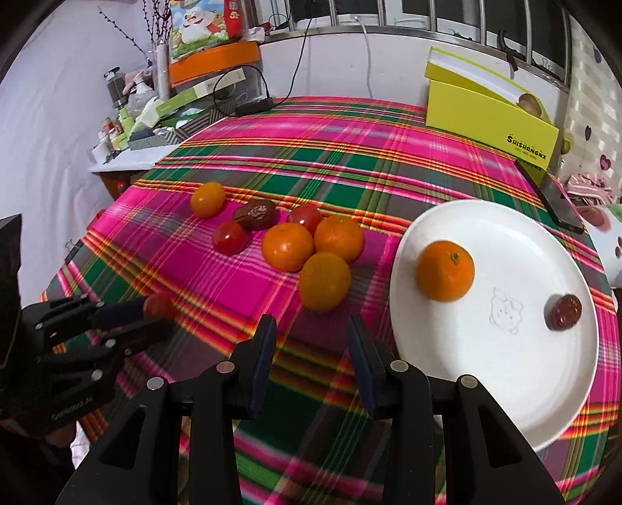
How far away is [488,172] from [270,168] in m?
0.296

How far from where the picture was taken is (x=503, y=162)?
10.48 inches

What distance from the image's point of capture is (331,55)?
505mm

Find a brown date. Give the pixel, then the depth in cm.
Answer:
[255, 214], 19.5 cm

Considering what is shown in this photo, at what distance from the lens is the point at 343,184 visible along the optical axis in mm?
240

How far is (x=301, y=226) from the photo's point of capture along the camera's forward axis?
16.5 cm

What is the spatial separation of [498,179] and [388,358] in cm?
30.6

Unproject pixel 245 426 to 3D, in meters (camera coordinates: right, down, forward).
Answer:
(-0.037, 0.095, 0.109)

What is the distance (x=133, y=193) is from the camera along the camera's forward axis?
1.036ft

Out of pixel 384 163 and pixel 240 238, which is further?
pixel 384 163

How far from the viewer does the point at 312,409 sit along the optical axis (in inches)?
4.49

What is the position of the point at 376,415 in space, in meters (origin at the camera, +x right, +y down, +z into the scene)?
(0.022, 0.051, 0.065)

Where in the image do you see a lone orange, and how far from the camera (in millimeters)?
[207, 199], 214 millimeters

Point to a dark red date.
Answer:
(564, 312)

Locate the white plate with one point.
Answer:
(505,369)

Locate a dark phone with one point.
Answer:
[552,202]

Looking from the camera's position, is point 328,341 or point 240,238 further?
point 240,238

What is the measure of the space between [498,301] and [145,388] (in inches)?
8.06

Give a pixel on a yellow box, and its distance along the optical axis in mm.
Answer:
(489, 112), 262 mm

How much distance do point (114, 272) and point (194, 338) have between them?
15.1 cm

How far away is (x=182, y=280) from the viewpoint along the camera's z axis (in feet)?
0.600

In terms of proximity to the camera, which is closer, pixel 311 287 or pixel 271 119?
pixel 311 287

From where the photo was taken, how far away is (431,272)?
130mm
